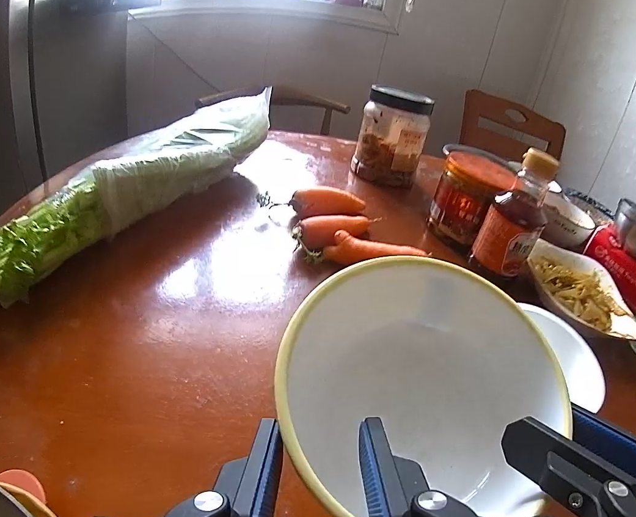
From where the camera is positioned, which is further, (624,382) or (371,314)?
(624,382)

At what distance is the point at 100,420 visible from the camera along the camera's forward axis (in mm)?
192

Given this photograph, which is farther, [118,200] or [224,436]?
[118,200]

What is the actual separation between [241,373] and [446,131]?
137.8 centimetres

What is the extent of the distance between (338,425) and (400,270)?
0.221ft

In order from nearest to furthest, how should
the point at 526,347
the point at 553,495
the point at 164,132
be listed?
the point at 553,495 < the point at 526,347 < the point at 164,132

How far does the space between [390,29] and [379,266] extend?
51.46 inches

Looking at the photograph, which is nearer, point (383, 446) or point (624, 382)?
point (383, 446)

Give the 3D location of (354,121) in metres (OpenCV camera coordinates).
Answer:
(0.127, -0.508, 1.309)

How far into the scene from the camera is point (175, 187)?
1.238 ft

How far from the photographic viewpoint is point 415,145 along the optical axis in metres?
0.515

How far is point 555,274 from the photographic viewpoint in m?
0.391

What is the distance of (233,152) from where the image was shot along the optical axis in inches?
16.84

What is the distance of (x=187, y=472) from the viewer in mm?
177

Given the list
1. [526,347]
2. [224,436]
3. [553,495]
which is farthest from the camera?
[224,436]

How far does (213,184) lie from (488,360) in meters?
0.402

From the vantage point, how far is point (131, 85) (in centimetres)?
113.2

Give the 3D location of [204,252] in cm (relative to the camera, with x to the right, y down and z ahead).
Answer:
(-10.7, -0.8, 34.6)

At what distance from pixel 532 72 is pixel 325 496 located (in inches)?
65.00

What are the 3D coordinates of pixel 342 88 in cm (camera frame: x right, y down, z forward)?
(8.3, -61.8, 125.7)

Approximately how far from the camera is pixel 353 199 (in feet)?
1.425

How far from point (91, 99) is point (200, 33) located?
1.425 feet

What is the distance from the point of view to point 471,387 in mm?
146
